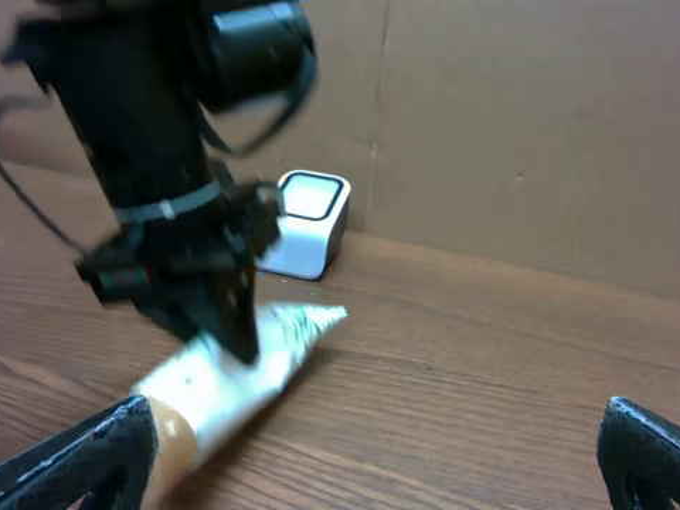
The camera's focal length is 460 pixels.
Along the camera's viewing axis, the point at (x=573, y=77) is 51.3 centimetres out.
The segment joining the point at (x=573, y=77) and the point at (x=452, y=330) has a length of 33.0 centimetres.
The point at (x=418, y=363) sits 40.5 centimetres from the camera.
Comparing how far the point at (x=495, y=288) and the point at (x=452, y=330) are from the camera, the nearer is the point at (x=452, y=330).
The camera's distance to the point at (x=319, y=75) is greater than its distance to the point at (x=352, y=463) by 29.9 centimetres.
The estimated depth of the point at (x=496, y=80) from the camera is 54.0 centimetres.
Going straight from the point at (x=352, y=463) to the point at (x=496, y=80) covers 45.9 centimetres.
